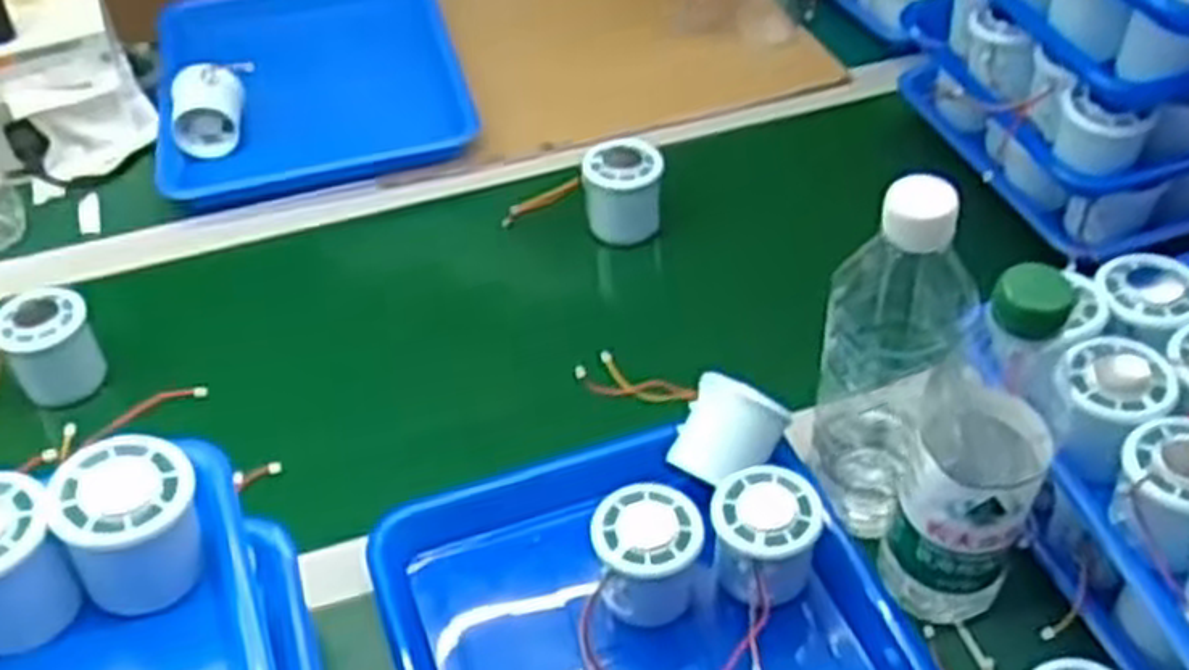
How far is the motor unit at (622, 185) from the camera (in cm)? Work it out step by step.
Opposite edges: (622, 137), (622, 246)
True size ≈ 8.1 cm
Size in the image = 246 - 137 = 109 px
Focal length ≈ 1190 px
Depth = focal length * true size / size in the image = 1190 * 8.1 / 109 = 88.4 cm
